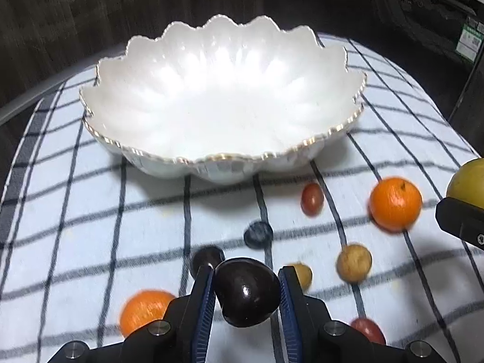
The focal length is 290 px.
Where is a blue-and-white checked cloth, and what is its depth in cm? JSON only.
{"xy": [71, 211], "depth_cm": 23.2}
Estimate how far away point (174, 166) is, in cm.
19.3
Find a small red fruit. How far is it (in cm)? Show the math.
Position in the image: (311, 199)
Edge pixels: (312, 181), (312, 217)
Span in the image = 217 - 181 = 36 px
Actual span: about 3.0 cm
Distance from the camera = focal length * actual span / span in the image = 290 * 3.0 / 36 = 24.2 cm
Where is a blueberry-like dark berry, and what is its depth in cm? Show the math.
Position in the image: (258, 233)
Edge pixels: (243, 234), (273, 234)
Span in the image = 273 - 243 = 30 px
Actual span: about 2.2 cm
Distance from the camera = focal length * actual span / span in the image = 290 * 2.2 / 30 = 21.3 cm
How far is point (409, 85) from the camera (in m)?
0.358
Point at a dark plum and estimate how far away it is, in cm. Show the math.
Position in the image: (247, 292)
Edge pixels: (218, 301), (278, 279)
Span in the image = sqrt((278 - 218)^2 + (301 - 279)^2) = 64 px
Actual span: about 2.5 cm
Distance from the camera = focal length * actual span / span in the image = 290 * 2.5 / 64 = 11.3 cm
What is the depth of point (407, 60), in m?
0.489
